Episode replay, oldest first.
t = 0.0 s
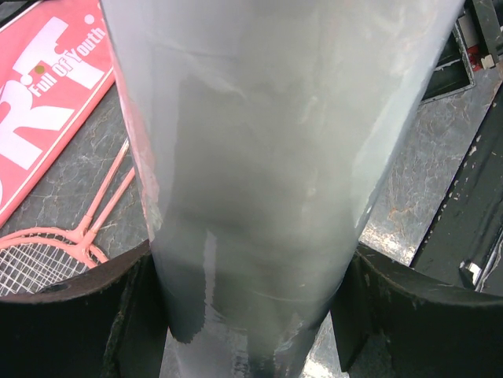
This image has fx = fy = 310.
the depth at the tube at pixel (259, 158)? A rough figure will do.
Looking through the camera, the tube at pixel (259, 158) is about 6 cm away.
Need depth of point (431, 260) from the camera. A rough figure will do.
The depth at point (431, 260) is 31 cm.
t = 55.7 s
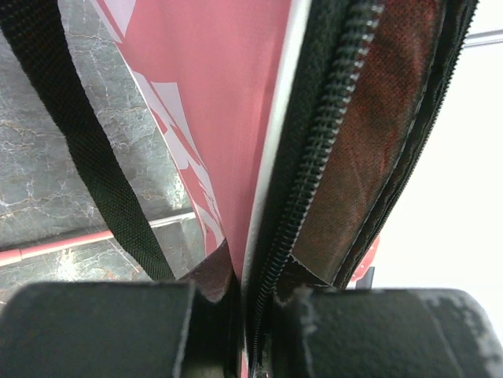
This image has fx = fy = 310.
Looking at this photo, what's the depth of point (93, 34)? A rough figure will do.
From where the picture was taken, point (93, 34) is about 24 cm away.
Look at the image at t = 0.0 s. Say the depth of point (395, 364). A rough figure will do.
Looking through the camera, point (395, 364) is about 7 cm away.
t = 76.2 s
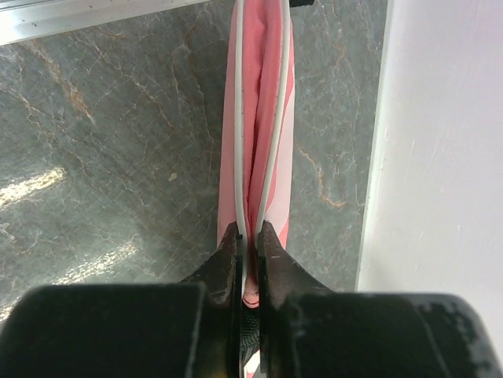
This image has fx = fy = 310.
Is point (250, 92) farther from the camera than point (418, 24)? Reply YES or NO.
NO
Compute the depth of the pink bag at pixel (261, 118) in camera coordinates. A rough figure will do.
Measured from the camera, the pink bag at pixel (261, 118) is 15 cm away.
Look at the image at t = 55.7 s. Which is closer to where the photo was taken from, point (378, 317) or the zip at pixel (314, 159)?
Point (378, 317) and the zip at pixel (314, 159) differ in depth, and the closer of them is point (378, 317).
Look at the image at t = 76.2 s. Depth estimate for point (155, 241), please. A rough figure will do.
The range from the camera to point (155, 241) is 35 cm.
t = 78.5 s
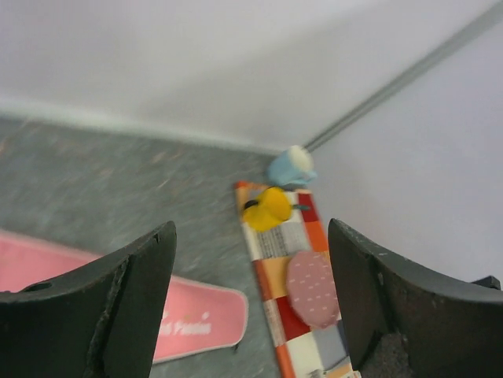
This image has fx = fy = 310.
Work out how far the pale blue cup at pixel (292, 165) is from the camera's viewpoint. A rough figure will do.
From where the picture was taken, the pale blue cup at pixel (292, 165) is about 81 cm away.
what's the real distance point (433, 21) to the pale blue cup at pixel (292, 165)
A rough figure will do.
The actual distance between point (433, 21) and the pale blue cup at pixel (292, 165) is close to 45 cm.
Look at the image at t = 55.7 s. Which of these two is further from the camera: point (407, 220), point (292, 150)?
Of point (407, 220) and point (292, 150), the one with the larger depth is point (407, 220).
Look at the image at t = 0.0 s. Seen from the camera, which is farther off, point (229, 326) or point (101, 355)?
Checking point (229, 326) against point (101, 355), the farther from the camera turns out to be point (229, 326).
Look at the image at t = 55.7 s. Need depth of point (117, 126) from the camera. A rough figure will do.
Measured from the camera, point (117, 126) is 26 cm away.
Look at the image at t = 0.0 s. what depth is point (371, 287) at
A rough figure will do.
Along the camera's viewing axis, point (371, 287) is 9 cm out.
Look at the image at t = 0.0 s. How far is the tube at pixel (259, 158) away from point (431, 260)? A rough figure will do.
The straight-line distance between the tube at pixel (259, 158) and point (431, 260) is 32 cm.
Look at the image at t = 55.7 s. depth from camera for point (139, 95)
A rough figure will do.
The depth at point (139, 95) is 27 cm.
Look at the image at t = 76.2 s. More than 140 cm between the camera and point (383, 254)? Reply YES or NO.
NO
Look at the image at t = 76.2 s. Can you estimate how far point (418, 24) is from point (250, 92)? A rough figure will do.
Between point (250, 92) and point (418, 24), the distance is 37 cm.
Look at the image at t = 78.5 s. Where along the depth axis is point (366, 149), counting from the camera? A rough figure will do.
The distance between the camera and point (366, 149) comes out to 89 cm.
